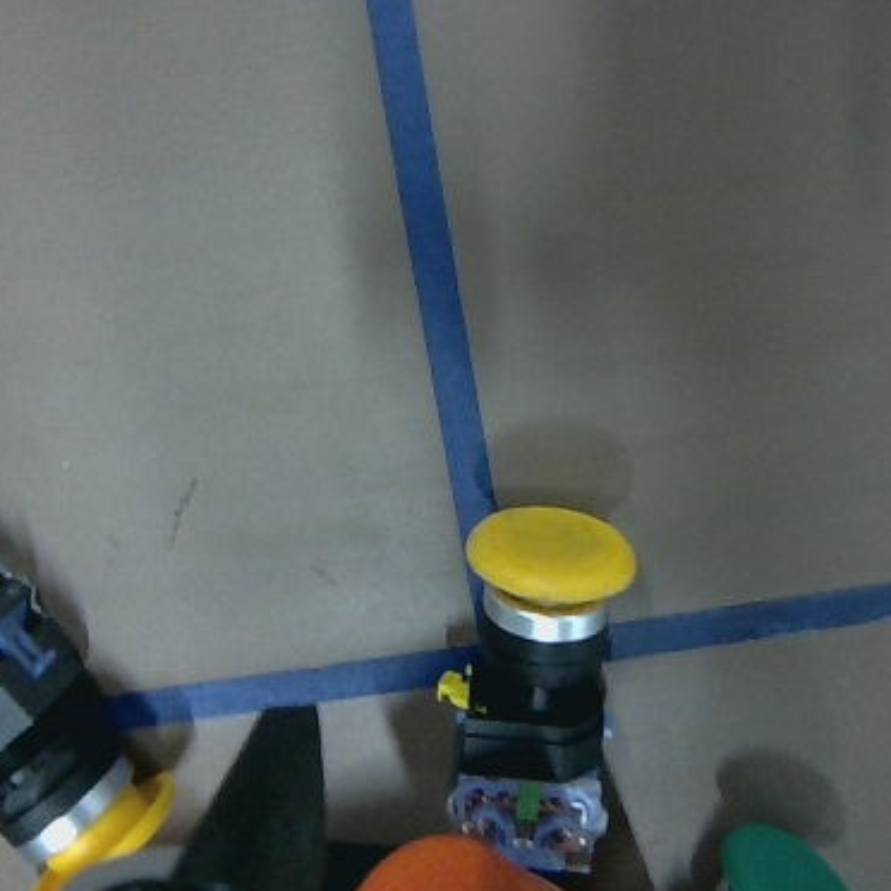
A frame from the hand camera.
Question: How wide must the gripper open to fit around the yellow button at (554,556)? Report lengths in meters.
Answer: ~0.037m

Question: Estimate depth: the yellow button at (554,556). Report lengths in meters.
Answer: ~0.247m

